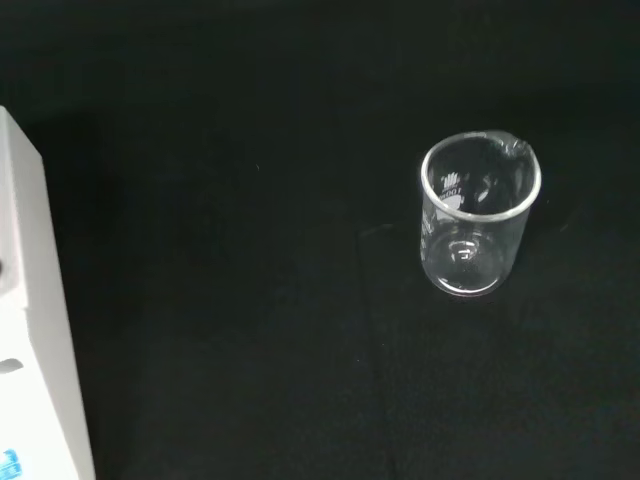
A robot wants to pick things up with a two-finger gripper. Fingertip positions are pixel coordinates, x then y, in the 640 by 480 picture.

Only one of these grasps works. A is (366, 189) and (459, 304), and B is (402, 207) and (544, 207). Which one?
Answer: B

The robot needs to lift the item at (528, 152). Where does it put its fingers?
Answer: [[399, 191], [553, 216]]

